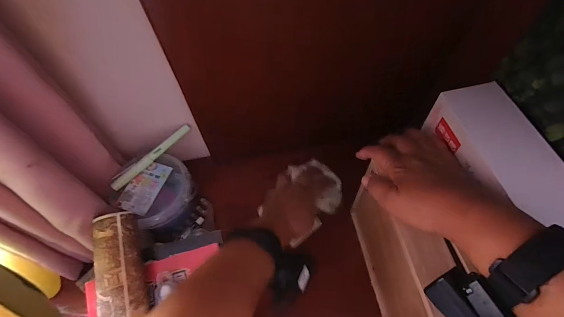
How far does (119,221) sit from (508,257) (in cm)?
39.4

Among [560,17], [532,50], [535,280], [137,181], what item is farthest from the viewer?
[137,181]

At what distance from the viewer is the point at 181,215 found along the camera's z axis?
0.454 metres

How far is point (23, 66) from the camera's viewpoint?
27.0 cm

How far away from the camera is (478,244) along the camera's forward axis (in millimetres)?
216

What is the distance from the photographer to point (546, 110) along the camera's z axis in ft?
0.915

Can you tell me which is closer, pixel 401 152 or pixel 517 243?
pixel 517 243

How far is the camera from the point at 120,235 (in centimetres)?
35.8

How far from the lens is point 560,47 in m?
0.254

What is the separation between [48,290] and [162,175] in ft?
0.771

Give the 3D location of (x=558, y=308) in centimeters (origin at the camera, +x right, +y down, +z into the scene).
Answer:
(16.5, 8.9, 17.4)

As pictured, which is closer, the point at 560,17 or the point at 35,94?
the point at 560,17

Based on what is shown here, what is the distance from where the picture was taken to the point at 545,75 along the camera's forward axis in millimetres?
272

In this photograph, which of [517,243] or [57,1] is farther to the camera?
[57,1]

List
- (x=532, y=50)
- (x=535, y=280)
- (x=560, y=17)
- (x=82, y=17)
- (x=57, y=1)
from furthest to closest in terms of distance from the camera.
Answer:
(x=82, y=17) → (x=57, y=1) → (x=532, y=50) → (x=560, y=17) → (x=535, y=280)

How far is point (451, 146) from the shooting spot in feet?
1.071

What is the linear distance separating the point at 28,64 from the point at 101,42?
0.127 meters

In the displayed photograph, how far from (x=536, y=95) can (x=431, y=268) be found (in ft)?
0.648

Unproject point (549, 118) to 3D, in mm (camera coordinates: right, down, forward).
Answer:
(255, -38, 279)

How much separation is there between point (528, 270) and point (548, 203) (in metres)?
0.097

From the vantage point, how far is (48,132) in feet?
1.010

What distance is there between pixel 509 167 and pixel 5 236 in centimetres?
54.1

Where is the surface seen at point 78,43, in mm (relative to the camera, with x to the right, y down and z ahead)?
(-248, -140, 356)
